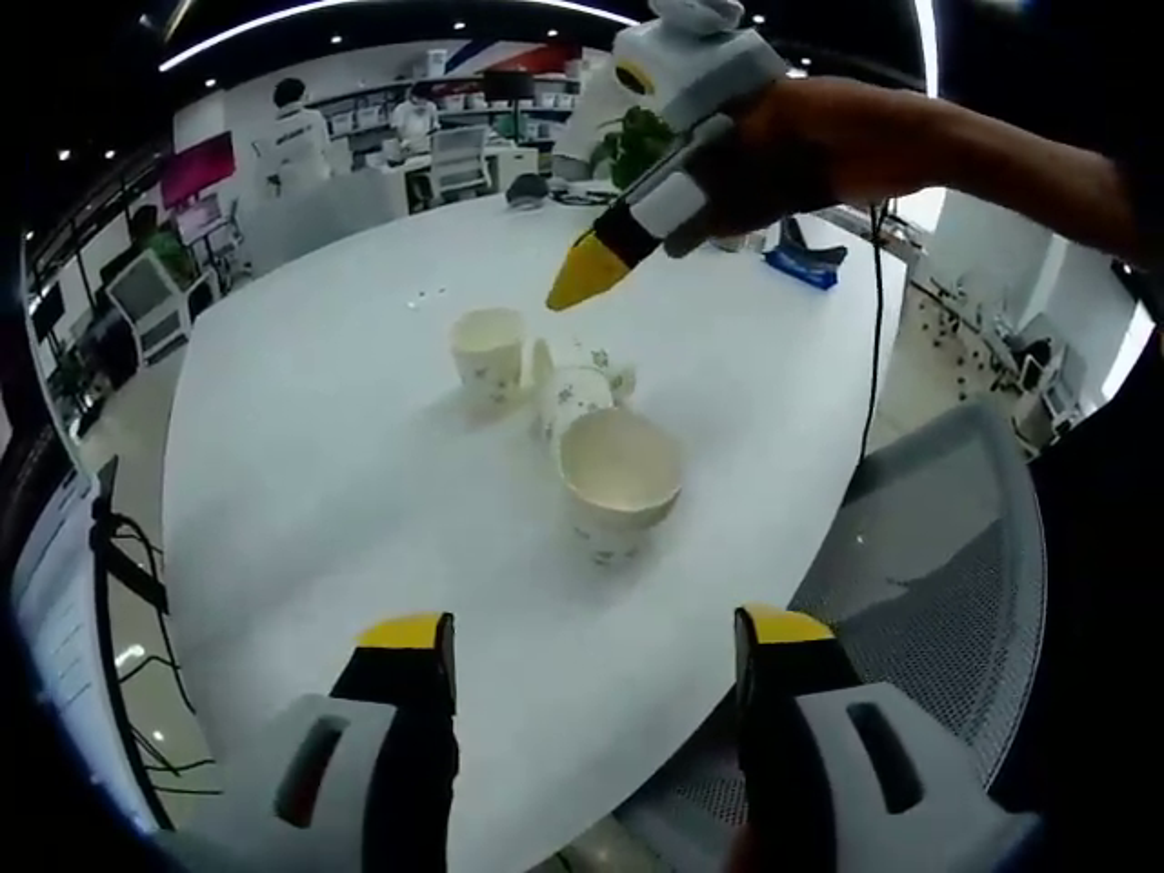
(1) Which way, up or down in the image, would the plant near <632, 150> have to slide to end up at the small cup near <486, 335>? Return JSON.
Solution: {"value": "down"}
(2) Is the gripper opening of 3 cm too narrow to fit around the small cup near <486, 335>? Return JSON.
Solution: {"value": true}
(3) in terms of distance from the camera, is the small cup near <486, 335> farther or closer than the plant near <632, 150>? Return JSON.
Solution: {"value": "closer"}
